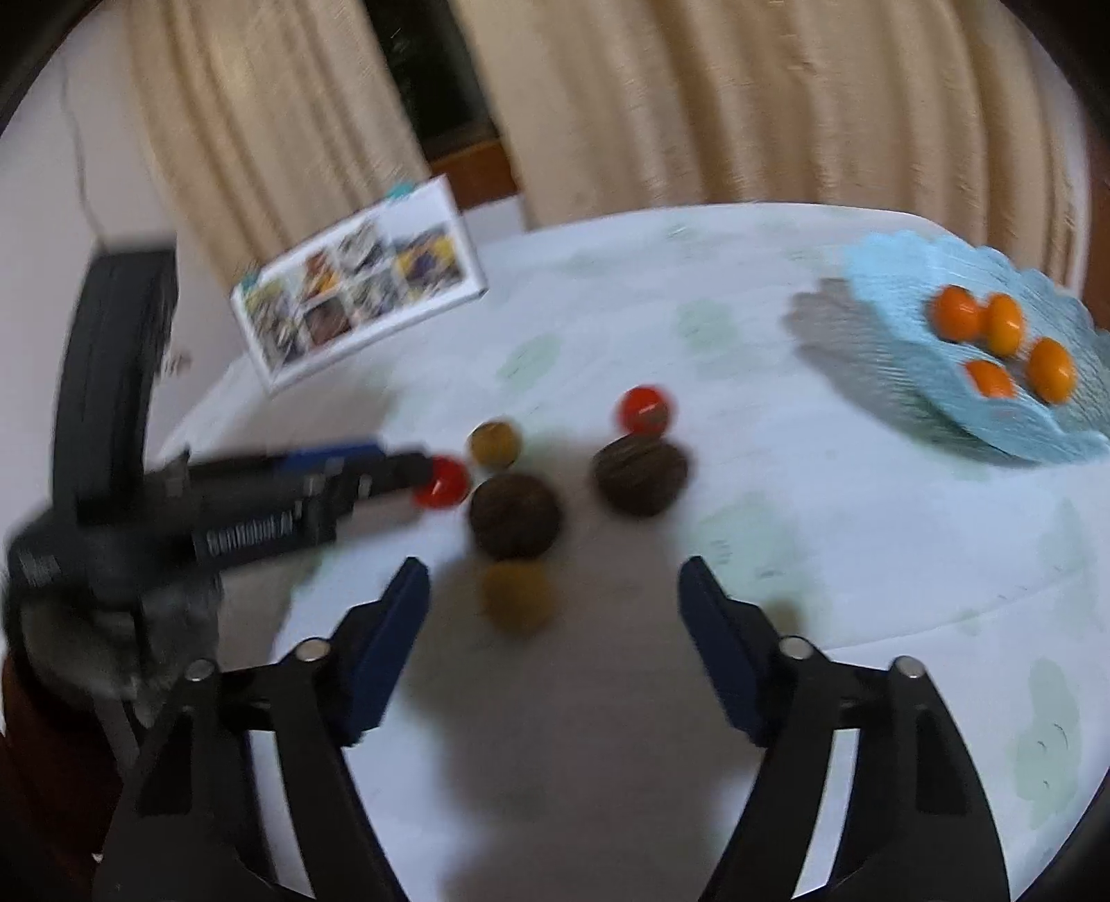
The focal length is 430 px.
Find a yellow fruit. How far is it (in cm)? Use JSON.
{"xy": [517, 597], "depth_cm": 14.0}
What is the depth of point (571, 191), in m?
0.628
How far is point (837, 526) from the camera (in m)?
0.135
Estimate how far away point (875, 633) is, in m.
0.102
